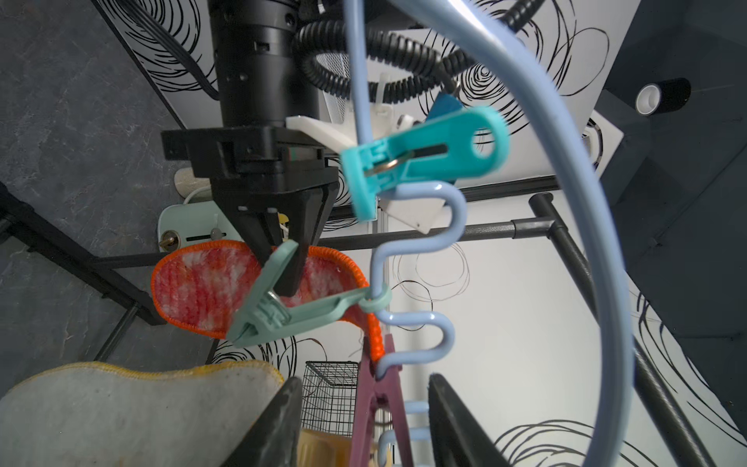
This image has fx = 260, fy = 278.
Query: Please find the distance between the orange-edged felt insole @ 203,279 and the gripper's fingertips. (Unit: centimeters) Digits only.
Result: 16.8
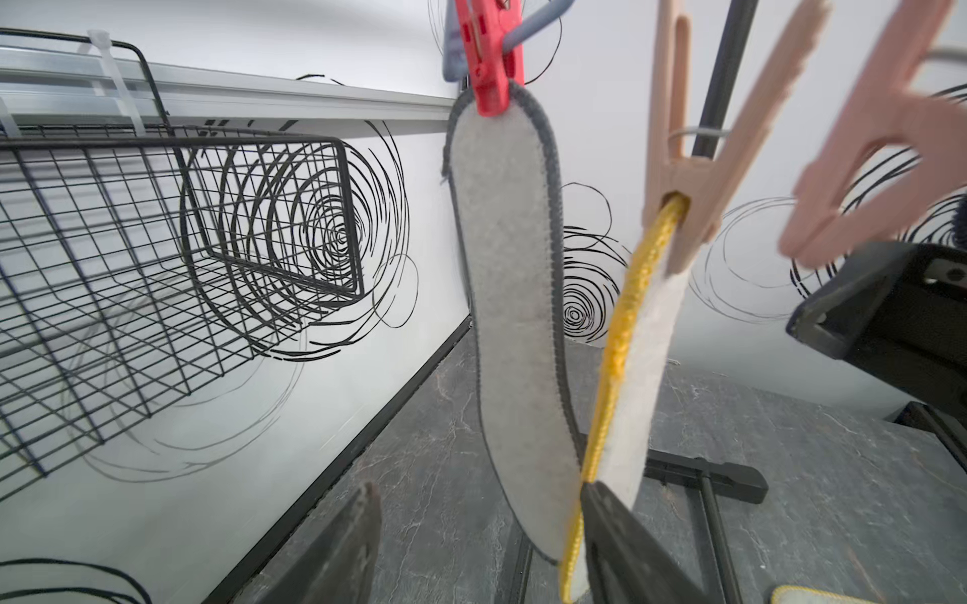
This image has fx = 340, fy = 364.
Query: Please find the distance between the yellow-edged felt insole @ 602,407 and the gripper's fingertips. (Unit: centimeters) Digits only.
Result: 4.6
